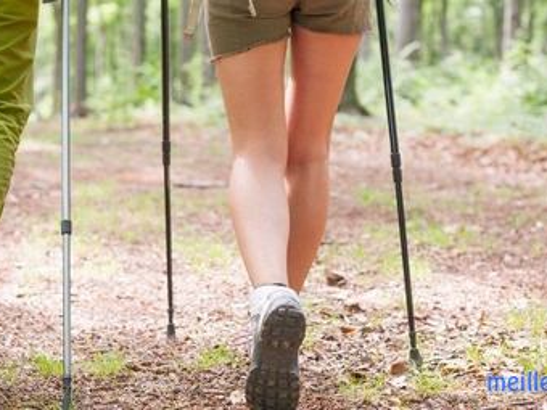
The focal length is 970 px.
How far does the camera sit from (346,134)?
13.3 metres

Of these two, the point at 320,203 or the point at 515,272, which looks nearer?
the point at 320,203

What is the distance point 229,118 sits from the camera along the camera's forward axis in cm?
310

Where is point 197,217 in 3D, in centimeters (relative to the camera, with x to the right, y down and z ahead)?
(-60, 10, 762)

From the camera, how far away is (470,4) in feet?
159

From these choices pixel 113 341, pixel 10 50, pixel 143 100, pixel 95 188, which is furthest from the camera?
pixel 143 100

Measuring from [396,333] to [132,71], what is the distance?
20536 mm

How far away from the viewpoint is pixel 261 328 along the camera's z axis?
2695 mm

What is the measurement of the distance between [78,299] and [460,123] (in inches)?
380

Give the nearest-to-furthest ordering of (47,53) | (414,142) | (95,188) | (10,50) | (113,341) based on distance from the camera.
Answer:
1. (10,50)
2. (113,341)
3. (95,188)
4. (414,142)
5. (47,53)

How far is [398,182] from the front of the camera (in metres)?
3.59

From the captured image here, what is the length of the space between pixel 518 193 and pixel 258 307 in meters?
6.37

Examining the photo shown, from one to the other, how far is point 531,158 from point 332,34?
26.8ft

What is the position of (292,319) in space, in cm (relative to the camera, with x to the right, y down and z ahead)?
(5, 32, 268)

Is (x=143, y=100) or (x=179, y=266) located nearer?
(x=179, y=266)

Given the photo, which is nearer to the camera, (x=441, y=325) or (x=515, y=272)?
(x=441, y=325)

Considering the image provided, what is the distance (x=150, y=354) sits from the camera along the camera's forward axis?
12.8ft

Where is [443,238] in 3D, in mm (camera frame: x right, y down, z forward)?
(1143, 228, 6576)

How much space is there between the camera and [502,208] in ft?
26.3

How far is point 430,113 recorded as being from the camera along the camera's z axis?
15248mm

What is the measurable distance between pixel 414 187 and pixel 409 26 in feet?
32.0

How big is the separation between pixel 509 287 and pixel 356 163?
5.94 meters

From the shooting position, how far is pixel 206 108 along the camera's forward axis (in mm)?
17681
